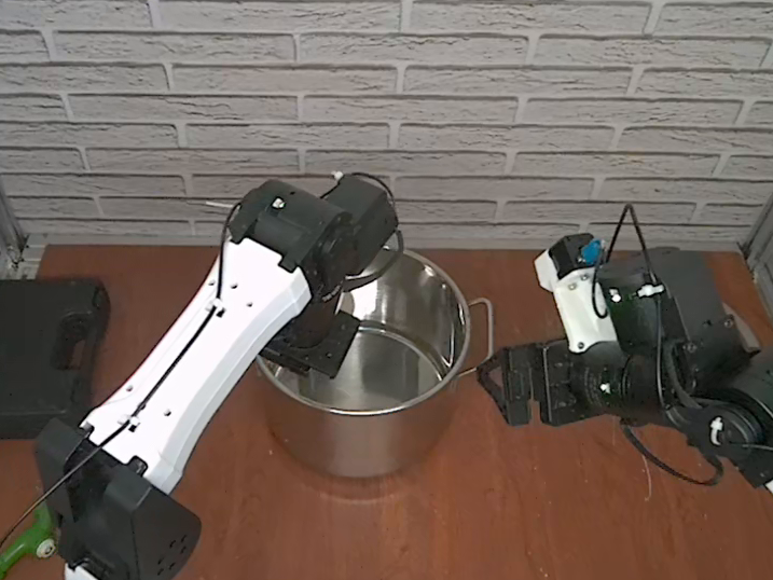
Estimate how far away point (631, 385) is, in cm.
56.1
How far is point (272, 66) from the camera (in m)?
1.03
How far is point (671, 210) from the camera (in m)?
1.22
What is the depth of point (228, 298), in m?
0.55
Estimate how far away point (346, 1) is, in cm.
96.4
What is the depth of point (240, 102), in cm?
107.3
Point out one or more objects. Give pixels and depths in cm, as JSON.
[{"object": "black plastic tool case", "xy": [18, 363], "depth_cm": 101.2}]
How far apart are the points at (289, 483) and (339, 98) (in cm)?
52.1
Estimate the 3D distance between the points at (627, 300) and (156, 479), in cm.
33.0
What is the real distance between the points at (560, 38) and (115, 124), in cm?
61.2
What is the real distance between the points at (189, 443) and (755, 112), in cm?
94.8
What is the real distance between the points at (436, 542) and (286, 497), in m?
0.19
